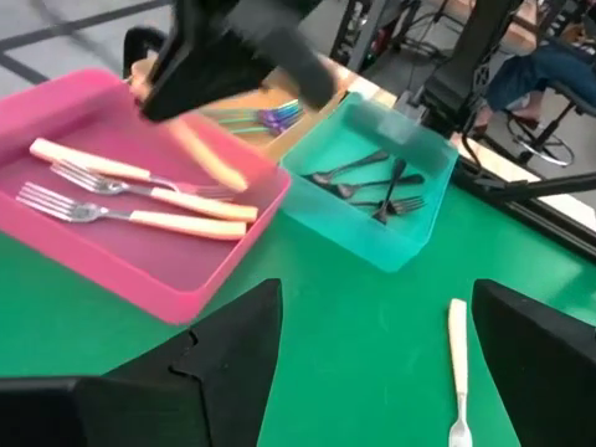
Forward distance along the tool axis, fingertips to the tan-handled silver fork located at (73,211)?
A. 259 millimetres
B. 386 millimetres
A. 259 millimetres
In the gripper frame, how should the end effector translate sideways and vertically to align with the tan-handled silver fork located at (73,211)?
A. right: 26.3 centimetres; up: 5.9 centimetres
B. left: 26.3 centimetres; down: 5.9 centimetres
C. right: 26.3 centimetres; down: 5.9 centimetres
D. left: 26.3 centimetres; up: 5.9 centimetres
B. left: 26.3 centimetres; down: 5.9 centimetres
